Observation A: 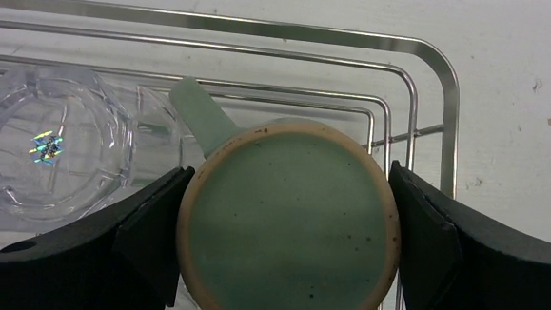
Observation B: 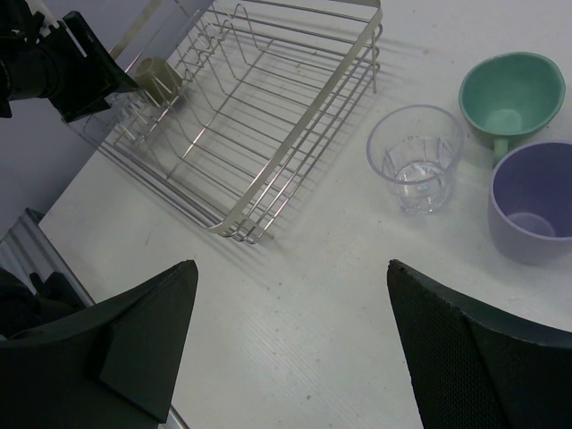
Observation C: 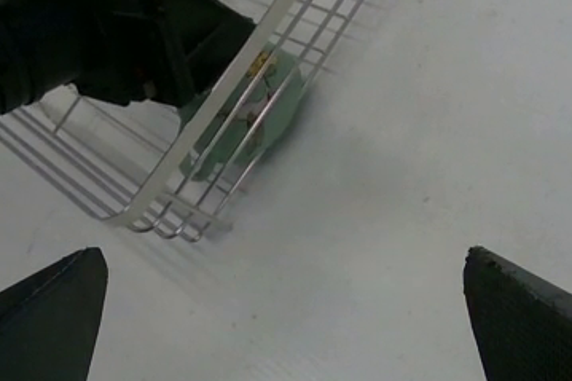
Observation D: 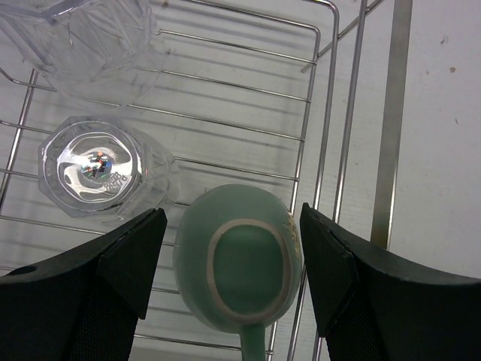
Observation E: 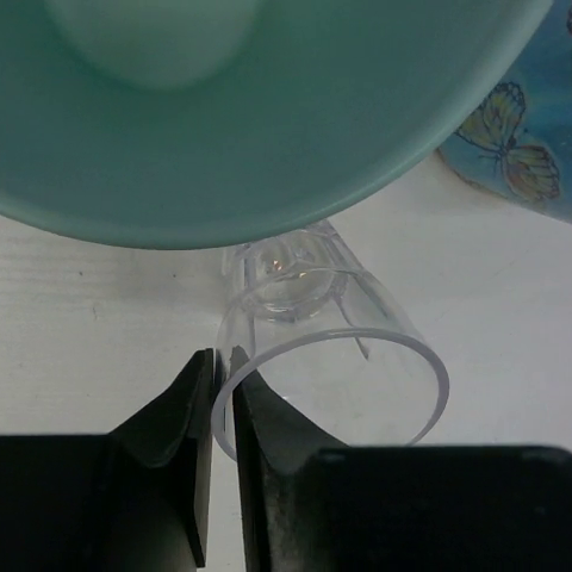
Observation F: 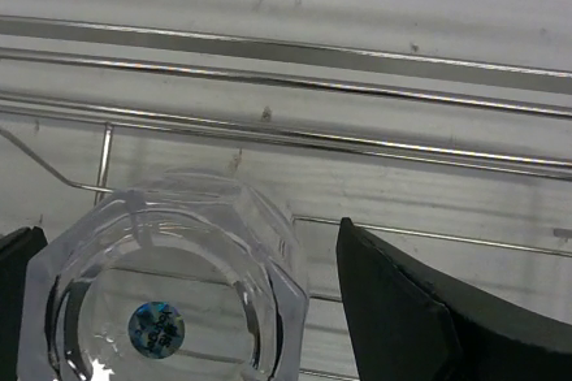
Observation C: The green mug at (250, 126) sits 25.8 centimetres from the gripper's fingertips.
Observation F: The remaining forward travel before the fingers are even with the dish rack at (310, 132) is 8.1 centimetres.
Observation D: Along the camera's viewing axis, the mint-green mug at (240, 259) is 13.9 centimetres out.
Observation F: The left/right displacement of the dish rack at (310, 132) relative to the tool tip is 5.0 centimetres to the right.
